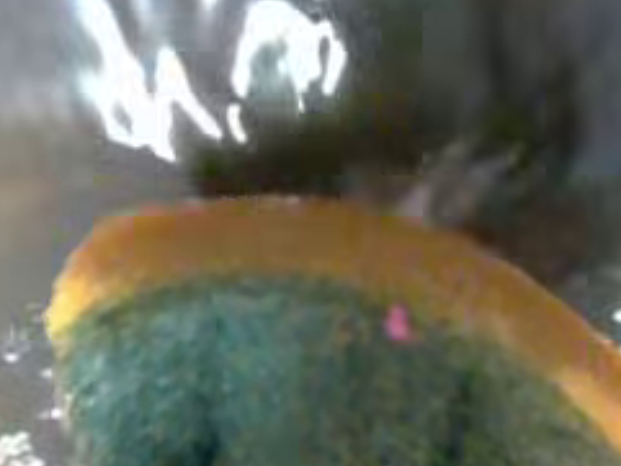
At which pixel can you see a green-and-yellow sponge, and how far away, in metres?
[351,397], 0.080 metres

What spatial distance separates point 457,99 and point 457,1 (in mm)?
11

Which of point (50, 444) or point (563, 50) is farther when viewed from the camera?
point (50, 444)

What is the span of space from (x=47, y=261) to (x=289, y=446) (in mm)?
49

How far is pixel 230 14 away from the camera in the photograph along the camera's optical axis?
3.97 inches

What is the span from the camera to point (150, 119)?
0.344 feet

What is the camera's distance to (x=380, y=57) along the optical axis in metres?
0.100

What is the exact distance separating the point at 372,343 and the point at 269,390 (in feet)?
0.036

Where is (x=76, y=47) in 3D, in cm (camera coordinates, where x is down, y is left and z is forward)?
(-2.3, 2.9, 10.4)

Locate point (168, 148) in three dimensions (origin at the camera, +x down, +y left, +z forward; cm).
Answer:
(-1.0, 1.8, 10.5)

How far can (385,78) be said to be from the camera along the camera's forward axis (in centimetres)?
10.0

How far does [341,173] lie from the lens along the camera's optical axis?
103mm

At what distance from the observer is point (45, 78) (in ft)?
0.347

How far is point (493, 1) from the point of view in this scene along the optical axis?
97mm

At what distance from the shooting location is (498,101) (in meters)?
0.100
